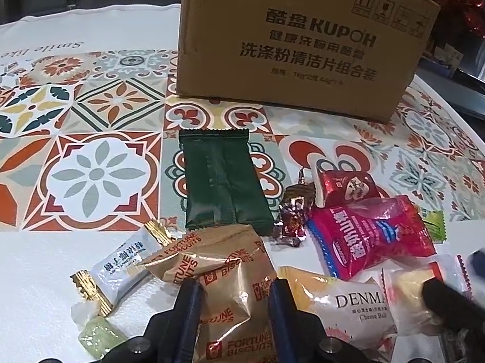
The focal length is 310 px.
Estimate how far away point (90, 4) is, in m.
0.518
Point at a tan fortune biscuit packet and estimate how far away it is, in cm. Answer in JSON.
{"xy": [228, 258], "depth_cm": 11.9}
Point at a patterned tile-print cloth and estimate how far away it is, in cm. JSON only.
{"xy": [53, 142], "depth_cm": 21.0}
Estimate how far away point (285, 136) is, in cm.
25.2
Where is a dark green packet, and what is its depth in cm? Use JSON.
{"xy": [225, 192], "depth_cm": 18.7}
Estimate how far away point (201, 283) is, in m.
0.117
